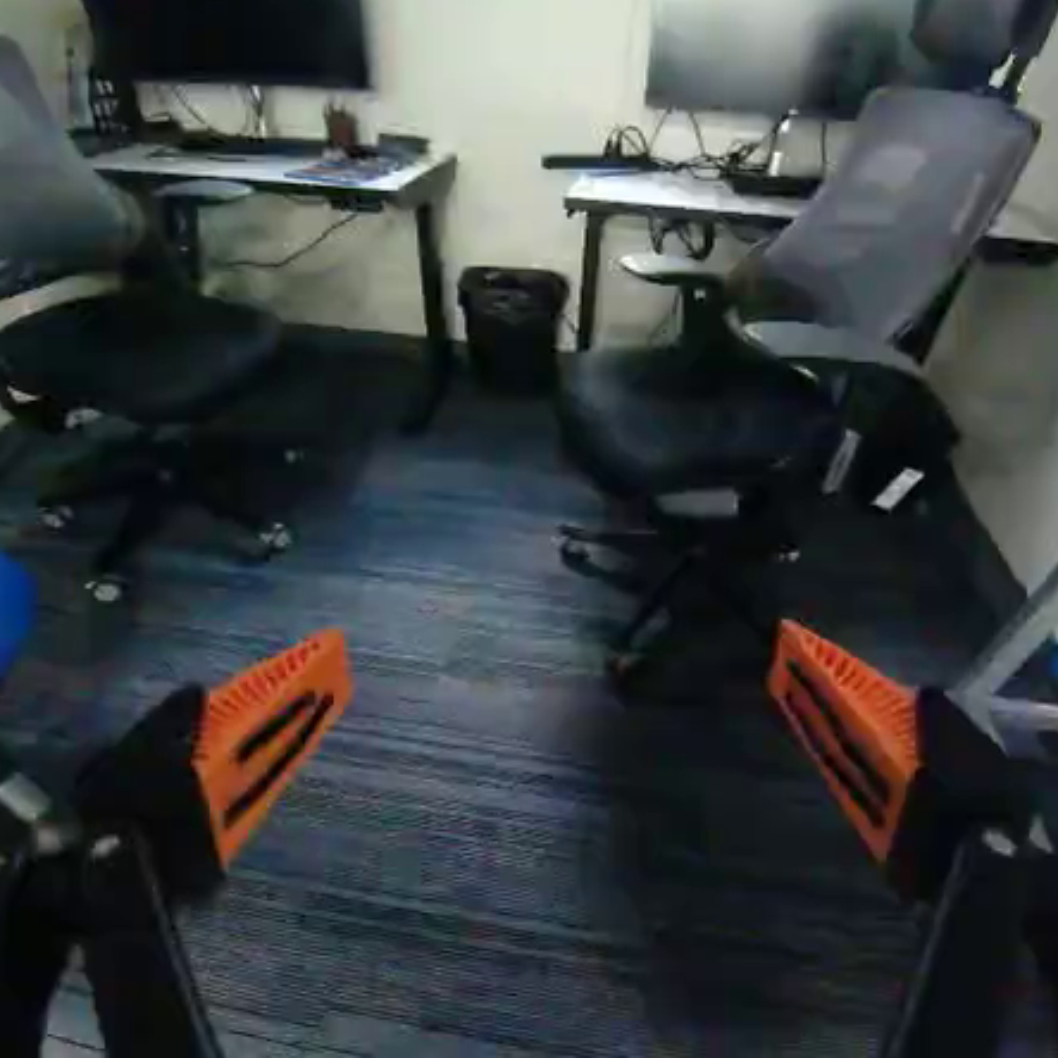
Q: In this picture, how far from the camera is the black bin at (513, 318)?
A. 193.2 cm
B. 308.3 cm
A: A
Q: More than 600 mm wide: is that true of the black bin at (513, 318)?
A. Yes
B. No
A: B
